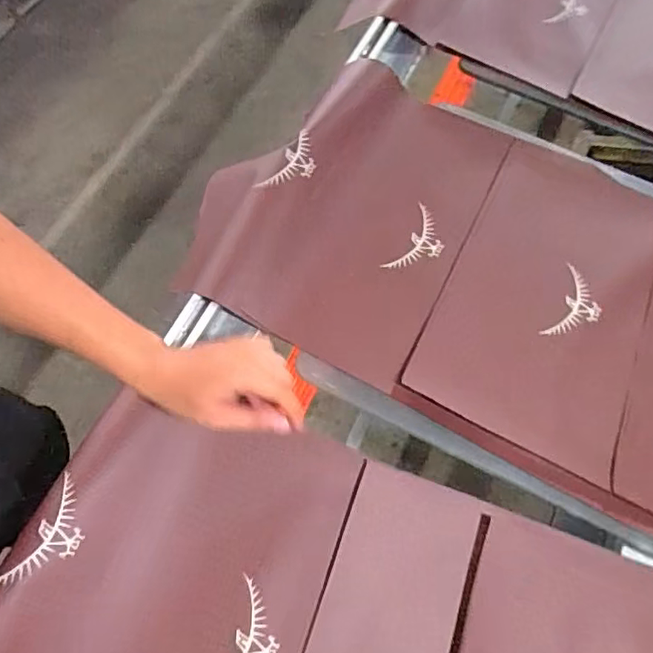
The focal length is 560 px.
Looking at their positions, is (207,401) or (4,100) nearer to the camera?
(207,401)

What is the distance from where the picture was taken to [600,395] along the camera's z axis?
61.8 cm

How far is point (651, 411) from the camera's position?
612mm

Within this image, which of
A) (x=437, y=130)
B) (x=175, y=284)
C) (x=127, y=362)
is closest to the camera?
(x=127, y=362)

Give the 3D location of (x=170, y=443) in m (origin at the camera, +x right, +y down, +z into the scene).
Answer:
(-0.153, 0.113, 0.547)

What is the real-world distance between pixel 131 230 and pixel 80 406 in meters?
0.50

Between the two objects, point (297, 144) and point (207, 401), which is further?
point (297, 144)

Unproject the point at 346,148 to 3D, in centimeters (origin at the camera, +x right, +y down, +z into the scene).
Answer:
(2.3, -22.0, 68.7)

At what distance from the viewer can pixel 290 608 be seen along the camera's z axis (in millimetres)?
529

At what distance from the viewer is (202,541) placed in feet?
1.76

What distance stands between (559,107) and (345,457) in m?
0.56

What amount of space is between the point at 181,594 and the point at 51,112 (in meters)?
1.56

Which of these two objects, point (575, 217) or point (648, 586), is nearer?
point (648, 586)

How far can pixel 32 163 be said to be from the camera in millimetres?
1617

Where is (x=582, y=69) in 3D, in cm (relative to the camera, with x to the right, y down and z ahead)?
(34.7, -35.2, 76.7)

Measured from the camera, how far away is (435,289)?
66.2 cm

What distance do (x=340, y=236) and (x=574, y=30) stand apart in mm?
498

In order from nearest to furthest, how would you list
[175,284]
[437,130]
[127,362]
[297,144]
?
1. [127,362]
2. [297,144]
3. [437,130]
4. [175,284]

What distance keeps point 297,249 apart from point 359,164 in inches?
5.32

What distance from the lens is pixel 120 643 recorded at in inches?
19.62

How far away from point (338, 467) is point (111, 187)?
1.35m

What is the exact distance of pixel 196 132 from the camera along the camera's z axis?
1678mm

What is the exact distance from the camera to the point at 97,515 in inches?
20.40
